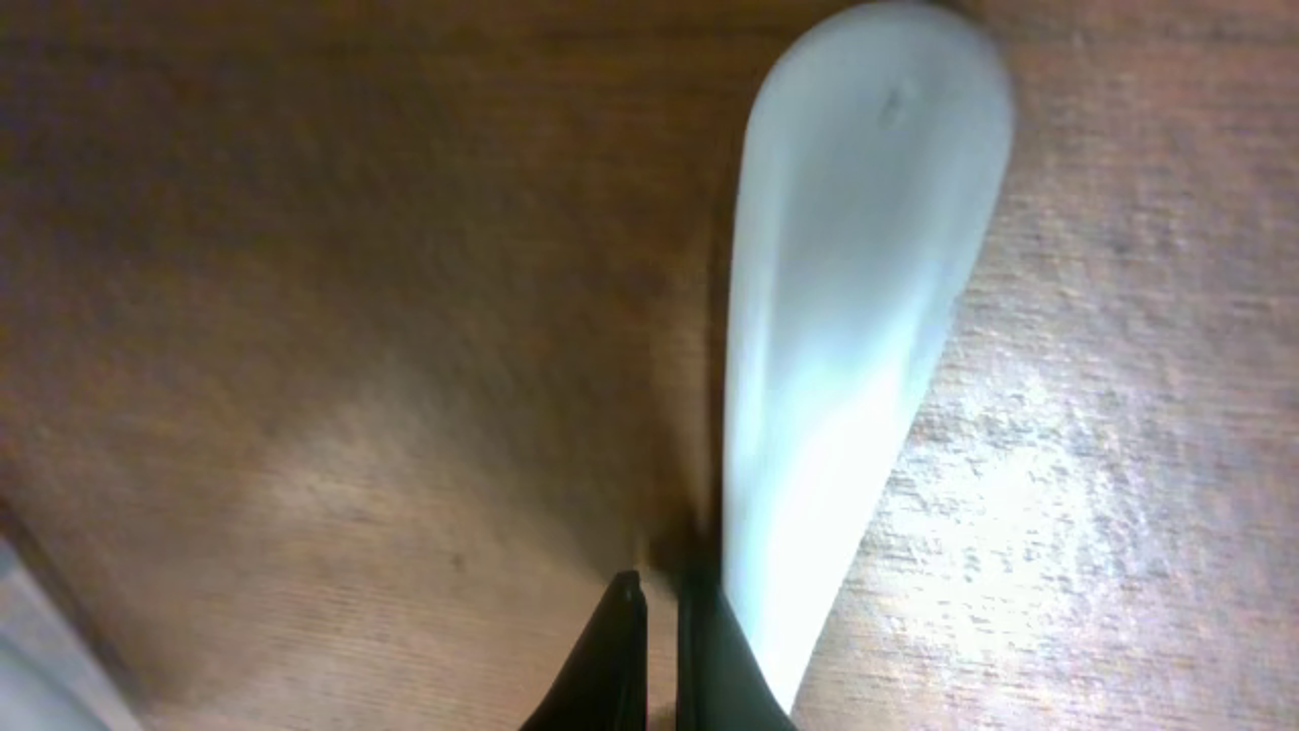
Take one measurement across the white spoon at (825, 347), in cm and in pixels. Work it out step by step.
Actual span ≈ 2.3 cm
Opposite edges: (729, 315), (927, 381)
Apparent span = √((927 - 729)² + (381 - 315)²) = 209 px
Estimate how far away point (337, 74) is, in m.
0.067
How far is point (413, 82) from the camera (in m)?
0.067
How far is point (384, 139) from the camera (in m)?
0.070
